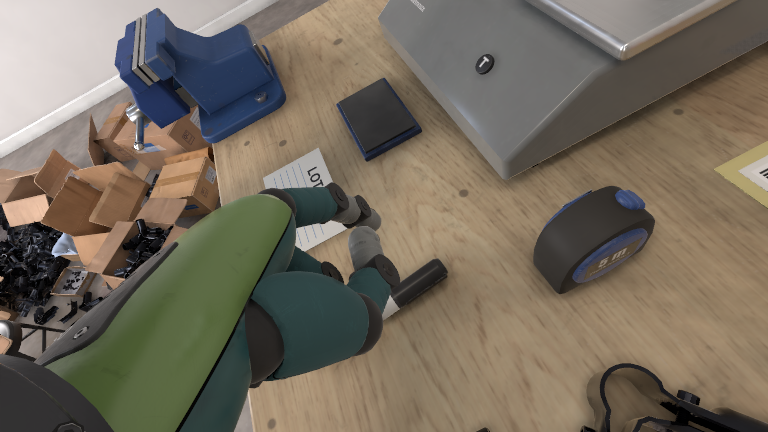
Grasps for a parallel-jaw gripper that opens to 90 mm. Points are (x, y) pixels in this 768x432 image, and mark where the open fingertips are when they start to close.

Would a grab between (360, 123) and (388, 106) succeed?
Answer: No

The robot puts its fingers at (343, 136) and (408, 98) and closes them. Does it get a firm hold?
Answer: Yes

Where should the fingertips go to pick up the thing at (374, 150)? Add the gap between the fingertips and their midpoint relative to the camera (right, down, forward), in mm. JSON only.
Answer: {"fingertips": [[343, 137], [410, 100]], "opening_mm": 90, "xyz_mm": [-8, -114, 433]}

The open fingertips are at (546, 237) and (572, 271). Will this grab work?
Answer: No

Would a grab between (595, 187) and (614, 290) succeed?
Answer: Yes

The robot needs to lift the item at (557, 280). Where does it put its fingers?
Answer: [[559, 205], [625, 273]]

